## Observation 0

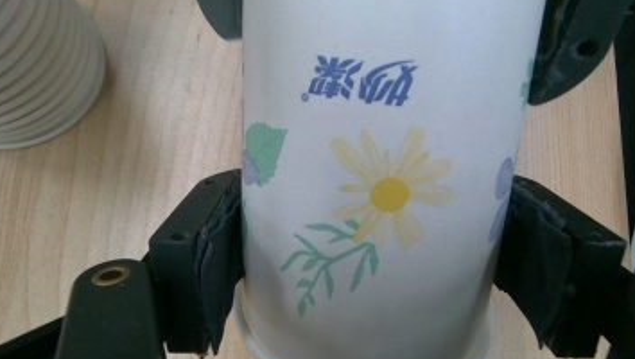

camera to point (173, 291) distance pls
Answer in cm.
6.4 centimetres.
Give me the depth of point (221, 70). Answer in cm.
17.4 centimetres.
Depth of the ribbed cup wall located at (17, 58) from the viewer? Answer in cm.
12.2 centimetres.
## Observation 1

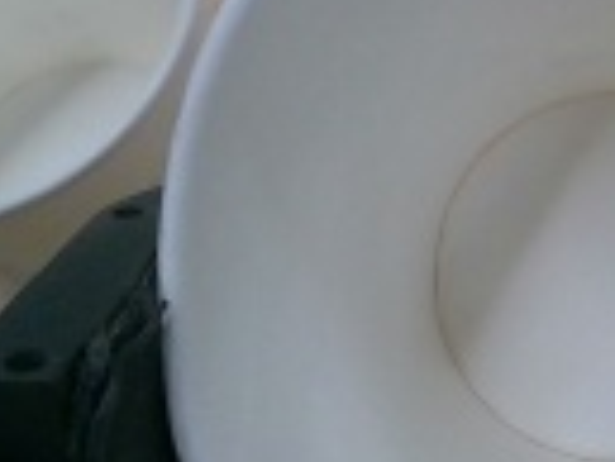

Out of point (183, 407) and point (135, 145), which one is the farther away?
Point (135, 145).
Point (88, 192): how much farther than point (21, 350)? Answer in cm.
7.4 centimetres.
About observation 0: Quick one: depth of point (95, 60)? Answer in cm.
15.9 centimetres.
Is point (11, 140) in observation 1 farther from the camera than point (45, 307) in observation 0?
Yes.
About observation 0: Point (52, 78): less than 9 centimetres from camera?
No.
